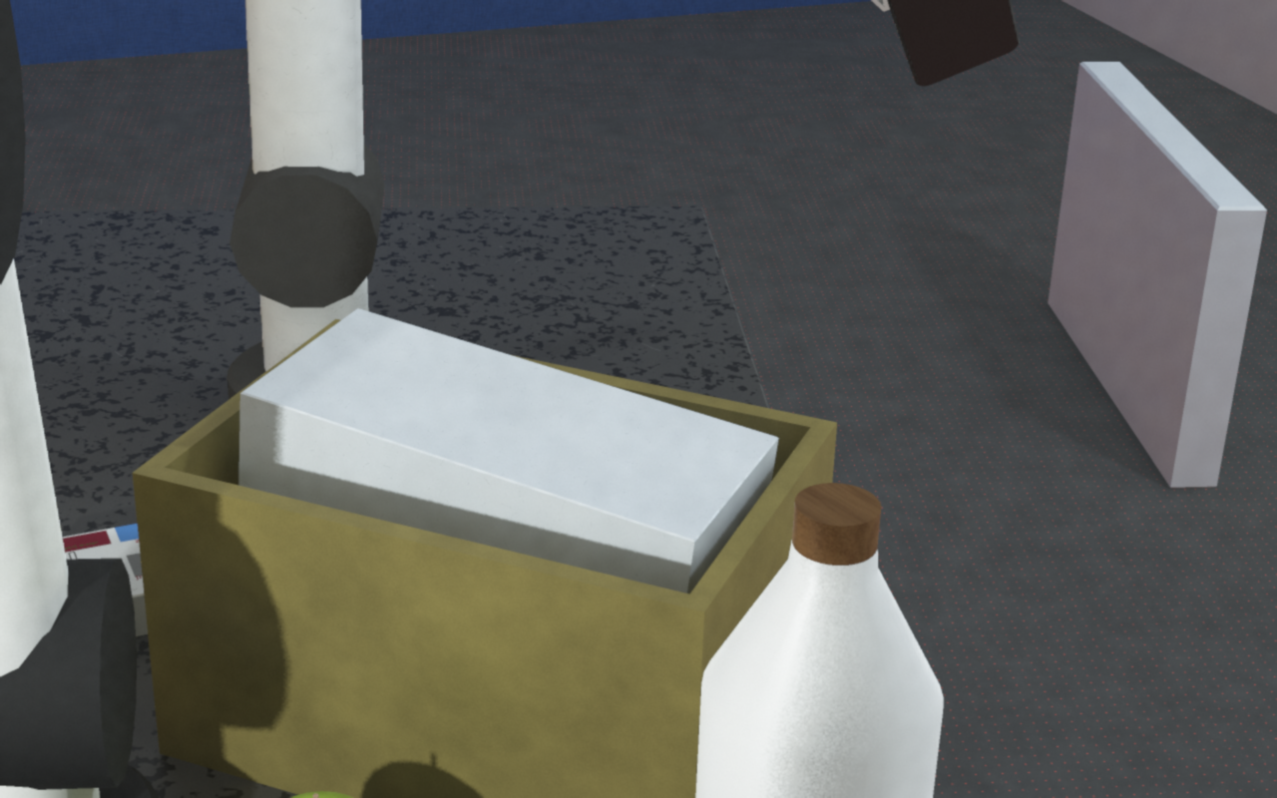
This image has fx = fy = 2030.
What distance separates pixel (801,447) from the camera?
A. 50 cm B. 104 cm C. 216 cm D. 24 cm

B.

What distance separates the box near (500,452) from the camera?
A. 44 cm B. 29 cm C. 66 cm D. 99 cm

D.

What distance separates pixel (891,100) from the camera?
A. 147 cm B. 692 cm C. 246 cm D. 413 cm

D.

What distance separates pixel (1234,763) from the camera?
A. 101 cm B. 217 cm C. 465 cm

B.

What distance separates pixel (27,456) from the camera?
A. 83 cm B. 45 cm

A.

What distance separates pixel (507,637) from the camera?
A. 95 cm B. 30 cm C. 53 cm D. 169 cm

A.

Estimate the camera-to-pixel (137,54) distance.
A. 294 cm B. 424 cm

B.

